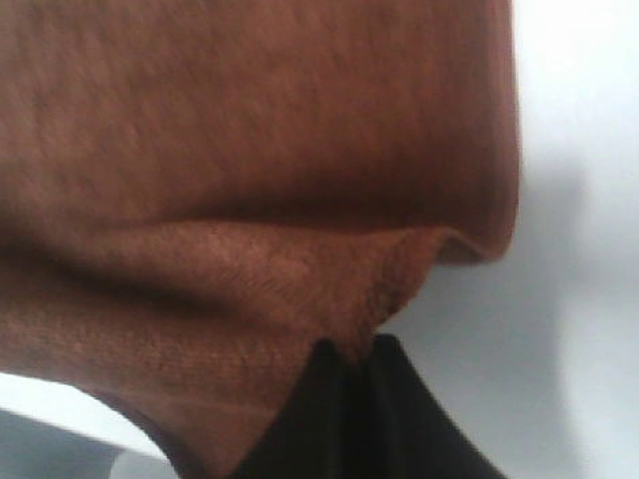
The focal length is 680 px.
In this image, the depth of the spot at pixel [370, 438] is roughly 3.9 inches.
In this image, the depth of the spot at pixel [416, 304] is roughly 6.9 inches.
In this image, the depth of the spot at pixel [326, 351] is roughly 4.3 inches.
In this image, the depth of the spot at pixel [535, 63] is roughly 5.6 inches.
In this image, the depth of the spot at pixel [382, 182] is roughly 6.5 inches.
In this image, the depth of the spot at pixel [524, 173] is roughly 5.9 inches.
